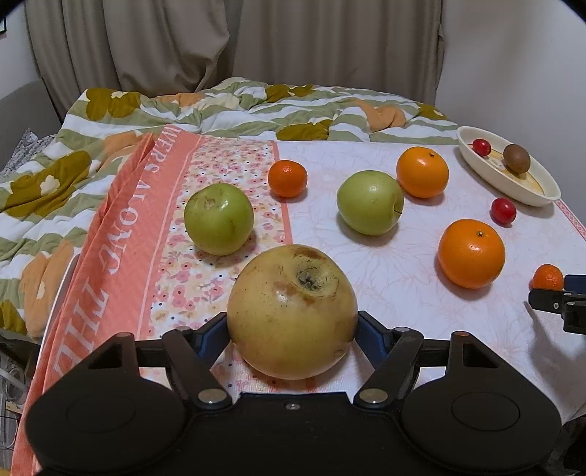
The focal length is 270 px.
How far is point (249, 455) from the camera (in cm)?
4.3
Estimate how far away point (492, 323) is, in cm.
16.8
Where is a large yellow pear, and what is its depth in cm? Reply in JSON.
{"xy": [292, 303], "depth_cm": 11.3}
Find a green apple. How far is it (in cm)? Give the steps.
Pixel: (371, 199)
Opposite edges: (347, 178), (394, 225)
Size in the image = √((394 - 347)² + (225 - 178)²) = 66 px
Real size ≈ 5.2 cm
Distance = focal length × real size / size in the image = 270 × 5.2 / 66 = 21.3 cm
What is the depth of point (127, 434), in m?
0.041
